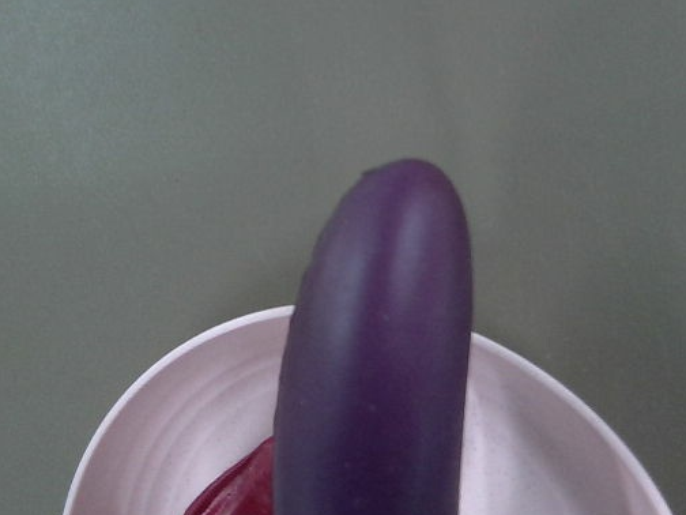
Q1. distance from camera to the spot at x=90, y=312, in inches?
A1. 8.5in

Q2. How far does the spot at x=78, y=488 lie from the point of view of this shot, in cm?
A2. 19.7cm

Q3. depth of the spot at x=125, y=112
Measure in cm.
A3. 21.2cm

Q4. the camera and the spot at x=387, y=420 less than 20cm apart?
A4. yes

